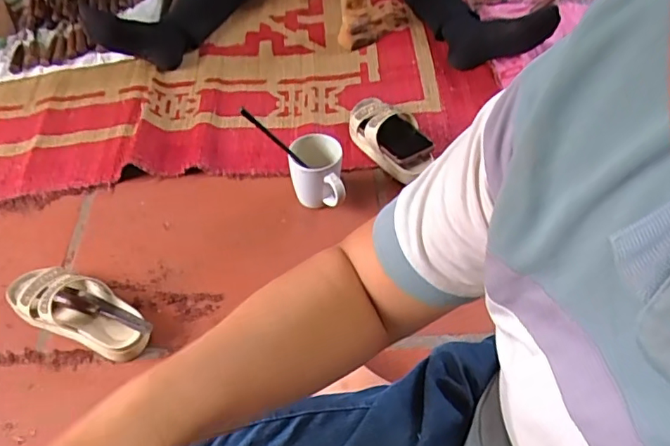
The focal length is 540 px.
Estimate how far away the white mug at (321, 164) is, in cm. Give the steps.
Edge pixels: (316, 133), (316, 209)
Physical span ≈ 12.6 cm
Span in pixels = 209 - 133 = 76 px
Depth = focal length × physical span / span in pixels = 540 × 12.6 / 76 = 89.5 cm
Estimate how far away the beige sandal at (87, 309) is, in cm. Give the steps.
Edge pixels: (11, 283), (148, 344)
Physical span ≈ 21.6 cm
Span in pixels = √((148 - 11)² + (344 - 283)²) = 150 px
Depth = focal length × physical span / span in pixels = 540 × 21.6 / 150 = 77.8 cm
